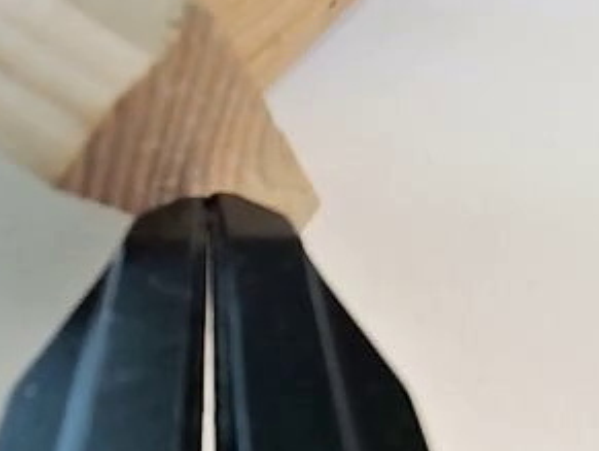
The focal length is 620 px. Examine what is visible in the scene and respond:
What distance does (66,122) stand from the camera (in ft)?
0.237

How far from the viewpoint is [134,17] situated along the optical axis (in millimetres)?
74

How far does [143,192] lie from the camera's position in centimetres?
8.8

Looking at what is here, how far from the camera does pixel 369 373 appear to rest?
68 mm

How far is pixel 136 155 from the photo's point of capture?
82mm

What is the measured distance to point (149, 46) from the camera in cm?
7.4
